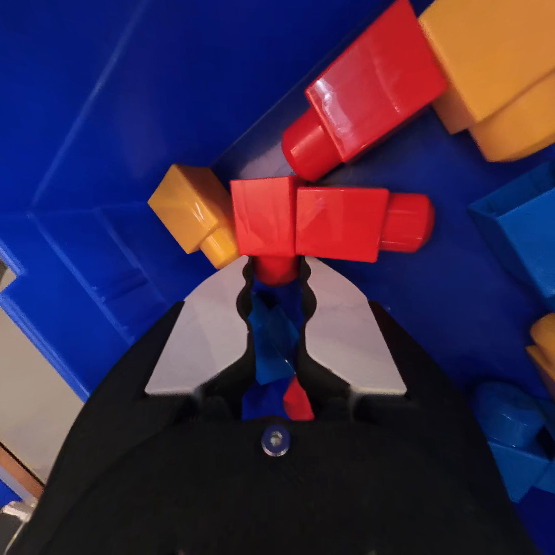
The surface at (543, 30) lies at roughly 6.5 cm from the camera.
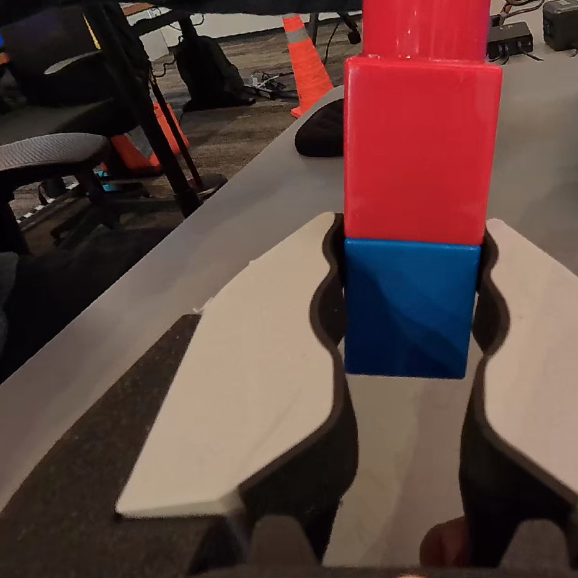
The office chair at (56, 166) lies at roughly 57.4 cm from the camera.
